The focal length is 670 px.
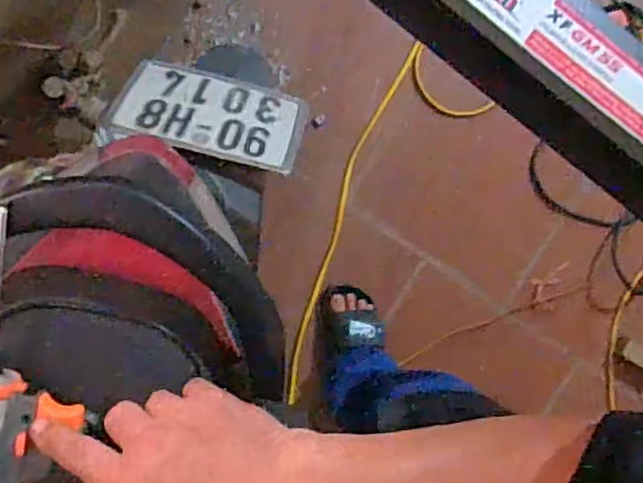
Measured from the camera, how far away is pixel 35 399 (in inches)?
17.22

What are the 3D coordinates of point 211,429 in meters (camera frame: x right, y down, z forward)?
(-0.064, 0.108, 0.388)

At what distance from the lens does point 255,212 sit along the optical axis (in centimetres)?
67.8

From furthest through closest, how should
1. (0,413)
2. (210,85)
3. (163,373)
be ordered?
(210,85) > (163,373) > (0,413)

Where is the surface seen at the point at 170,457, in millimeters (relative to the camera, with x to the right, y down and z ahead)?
(-86, 123, 385)

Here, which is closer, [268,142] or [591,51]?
[591,51]

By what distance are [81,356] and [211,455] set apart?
0.14 meters

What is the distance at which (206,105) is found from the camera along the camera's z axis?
0.72 meters

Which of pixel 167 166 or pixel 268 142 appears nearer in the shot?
pixel 167 166

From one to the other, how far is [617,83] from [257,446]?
1.128 ft

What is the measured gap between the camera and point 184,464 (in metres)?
0.38

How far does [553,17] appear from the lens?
456 mm

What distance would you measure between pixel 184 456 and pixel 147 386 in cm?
10.0

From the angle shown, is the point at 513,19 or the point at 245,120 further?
the point at 245,120

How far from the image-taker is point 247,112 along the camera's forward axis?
28.83 inches

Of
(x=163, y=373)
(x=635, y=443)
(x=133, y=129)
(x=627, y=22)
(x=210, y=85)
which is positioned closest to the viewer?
(x=635, y=443)

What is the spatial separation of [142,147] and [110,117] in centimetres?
22.7

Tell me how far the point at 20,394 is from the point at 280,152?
356 millimetres

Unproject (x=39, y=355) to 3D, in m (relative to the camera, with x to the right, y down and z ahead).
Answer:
(-0.192, 0.078, 0.464)

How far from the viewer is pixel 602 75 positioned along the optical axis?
1.509 ft

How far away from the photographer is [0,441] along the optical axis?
16.75 inches

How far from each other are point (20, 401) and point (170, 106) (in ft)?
1.22

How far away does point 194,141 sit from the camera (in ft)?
2.23
